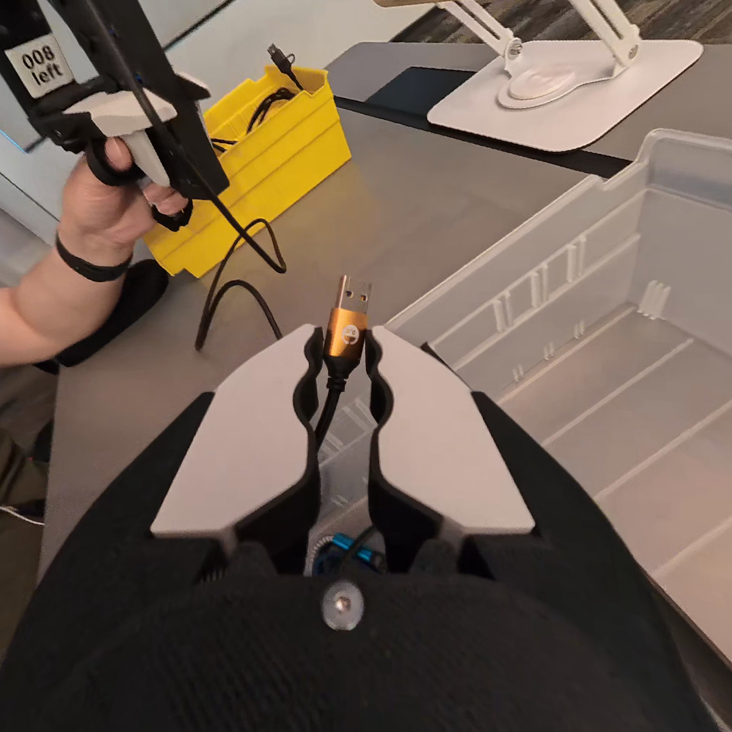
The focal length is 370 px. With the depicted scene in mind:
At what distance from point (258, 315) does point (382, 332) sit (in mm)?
291

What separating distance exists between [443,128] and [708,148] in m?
0.347

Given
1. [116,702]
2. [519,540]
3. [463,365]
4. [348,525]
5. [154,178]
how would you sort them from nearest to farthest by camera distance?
[116,702] → [519,540] → [463,365] → [348,525] → [154,178]

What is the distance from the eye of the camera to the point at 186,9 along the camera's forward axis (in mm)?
2095

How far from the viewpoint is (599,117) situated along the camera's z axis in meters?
0.335

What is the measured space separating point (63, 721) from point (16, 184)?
319.0cm

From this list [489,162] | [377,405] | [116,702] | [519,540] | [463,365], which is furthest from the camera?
[489,162]

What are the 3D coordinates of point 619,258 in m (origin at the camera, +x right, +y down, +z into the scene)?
(0.139, -0.060, 0.207)

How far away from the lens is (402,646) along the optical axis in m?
0.048

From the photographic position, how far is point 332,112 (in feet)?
1.402

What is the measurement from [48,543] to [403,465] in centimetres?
40.4

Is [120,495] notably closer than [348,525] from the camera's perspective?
Yes

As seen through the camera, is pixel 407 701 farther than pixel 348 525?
No

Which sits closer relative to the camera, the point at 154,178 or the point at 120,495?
the point at 120,495

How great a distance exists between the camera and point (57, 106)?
0.779 feet

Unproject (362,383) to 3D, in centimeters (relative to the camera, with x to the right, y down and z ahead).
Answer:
(-0.3, 0.8, 18.0)

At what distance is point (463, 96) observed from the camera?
0.447 metres

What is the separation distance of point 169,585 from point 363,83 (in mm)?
761

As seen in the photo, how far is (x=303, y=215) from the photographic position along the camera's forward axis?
0.454 metres

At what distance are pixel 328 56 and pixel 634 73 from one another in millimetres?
3021

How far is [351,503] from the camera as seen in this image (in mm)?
238

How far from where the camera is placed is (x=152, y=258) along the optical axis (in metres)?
0.572

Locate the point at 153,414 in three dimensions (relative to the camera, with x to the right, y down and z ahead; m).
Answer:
(-0.214, 0.048, 0.360)
